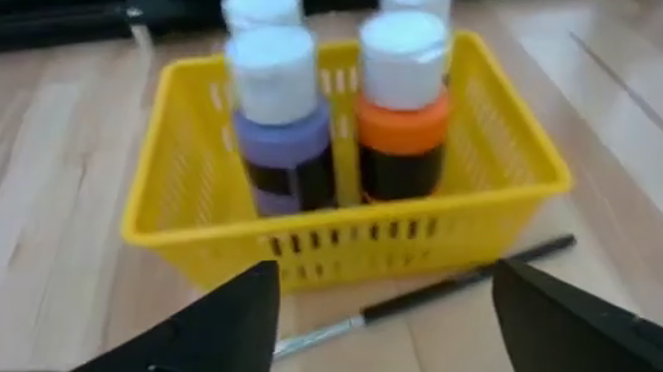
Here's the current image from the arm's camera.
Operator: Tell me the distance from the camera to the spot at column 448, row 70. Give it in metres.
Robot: 0.235 meters
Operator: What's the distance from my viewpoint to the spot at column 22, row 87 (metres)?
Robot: 0.339 meters
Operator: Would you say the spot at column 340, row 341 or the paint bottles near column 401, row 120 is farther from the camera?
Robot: The spot at column 340, row 341
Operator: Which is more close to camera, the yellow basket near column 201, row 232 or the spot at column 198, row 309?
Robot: The spot at column 198, row 309
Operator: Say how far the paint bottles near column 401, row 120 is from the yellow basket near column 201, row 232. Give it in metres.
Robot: 0.075 meters
